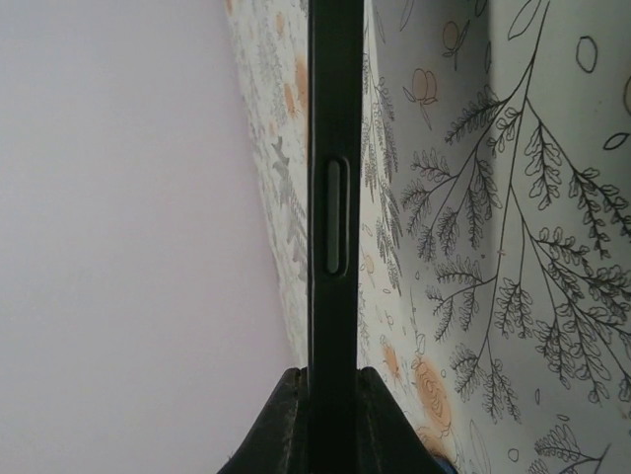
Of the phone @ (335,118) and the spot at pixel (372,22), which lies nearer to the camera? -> The phone @ (335,118) is in front.
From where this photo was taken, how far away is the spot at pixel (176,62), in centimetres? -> The spot at pixel (176,62) sits about 45.7 cm away.
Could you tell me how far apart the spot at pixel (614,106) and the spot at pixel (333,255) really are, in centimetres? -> Around 5.5 cm, point to point.
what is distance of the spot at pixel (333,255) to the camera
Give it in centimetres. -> Looks like 6.5 cm.
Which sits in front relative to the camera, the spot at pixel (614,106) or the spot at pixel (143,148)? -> The spot at pixel (614,106) is closer.
